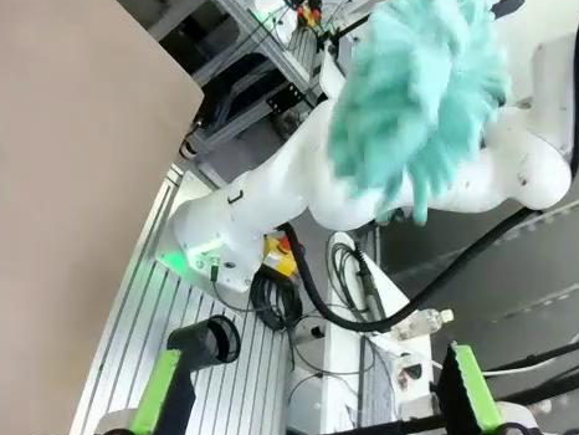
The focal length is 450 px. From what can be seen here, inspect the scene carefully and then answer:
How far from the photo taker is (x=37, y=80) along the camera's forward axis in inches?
24.06

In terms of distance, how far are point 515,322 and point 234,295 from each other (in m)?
2.071

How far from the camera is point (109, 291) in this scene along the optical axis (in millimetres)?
570

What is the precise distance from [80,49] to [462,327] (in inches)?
100.76

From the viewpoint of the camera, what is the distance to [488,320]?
2.489m

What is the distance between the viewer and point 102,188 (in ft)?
2.110

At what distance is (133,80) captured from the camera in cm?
82.9

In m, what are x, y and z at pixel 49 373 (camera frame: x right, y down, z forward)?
(-0.275, 0.173, 0.439)

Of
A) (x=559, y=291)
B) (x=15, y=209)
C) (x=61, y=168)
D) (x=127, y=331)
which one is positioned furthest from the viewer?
(x=559, y=291)

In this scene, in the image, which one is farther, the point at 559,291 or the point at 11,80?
the point at 559,291

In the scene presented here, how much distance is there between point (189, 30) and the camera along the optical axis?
2.144m

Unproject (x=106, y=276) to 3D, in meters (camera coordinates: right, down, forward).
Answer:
(-0.252, 0.079, 0.578)

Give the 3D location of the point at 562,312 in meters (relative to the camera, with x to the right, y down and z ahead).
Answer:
(1.543, 0.519, 2.174)

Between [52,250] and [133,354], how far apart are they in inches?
10.04

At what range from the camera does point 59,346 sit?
0.467 meters

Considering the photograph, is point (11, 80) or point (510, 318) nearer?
point (11, 80)

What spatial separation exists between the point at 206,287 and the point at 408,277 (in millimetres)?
2441

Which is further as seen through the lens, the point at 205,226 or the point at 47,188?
the point at 205,226

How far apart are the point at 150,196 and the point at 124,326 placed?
0.725ft

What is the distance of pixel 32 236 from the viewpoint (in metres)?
0.502

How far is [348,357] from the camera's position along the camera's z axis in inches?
42.25

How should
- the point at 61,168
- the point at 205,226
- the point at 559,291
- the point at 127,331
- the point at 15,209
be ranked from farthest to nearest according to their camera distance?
the point at 559,291
the point at 205,226
the point at 127,331
the point at 61,168
the point at 15,209

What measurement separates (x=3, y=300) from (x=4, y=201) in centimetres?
12.9
